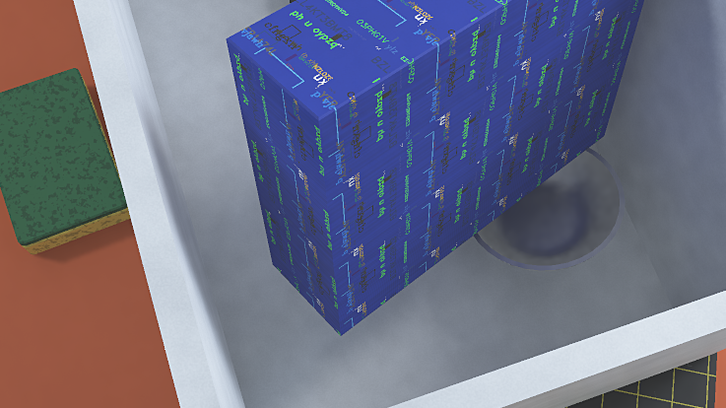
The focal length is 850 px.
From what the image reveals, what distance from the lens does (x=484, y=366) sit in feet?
1.705

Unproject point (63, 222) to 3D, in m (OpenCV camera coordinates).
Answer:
(-0.182, 0.011, 0.519)

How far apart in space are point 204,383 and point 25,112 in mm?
320

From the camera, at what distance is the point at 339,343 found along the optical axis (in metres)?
0.520

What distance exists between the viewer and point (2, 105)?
21.43 inches

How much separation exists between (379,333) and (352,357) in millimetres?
23

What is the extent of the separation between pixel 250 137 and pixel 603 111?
0.224 meters

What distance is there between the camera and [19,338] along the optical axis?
51.6 cm

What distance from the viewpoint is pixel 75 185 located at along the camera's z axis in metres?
0.528

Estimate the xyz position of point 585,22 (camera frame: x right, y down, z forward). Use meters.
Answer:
(0.108, -0.088, 0.409)

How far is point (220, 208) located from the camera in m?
0.548

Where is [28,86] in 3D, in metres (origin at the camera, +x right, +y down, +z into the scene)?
(-0.216, -0.076, 0.550)

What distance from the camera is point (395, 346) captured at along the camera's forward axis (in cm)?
52.1

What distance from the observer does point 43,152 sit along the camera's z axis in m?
0.534

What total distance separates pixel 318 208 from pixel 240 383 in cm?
18.7

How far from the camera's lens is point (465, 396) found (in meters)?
0.297
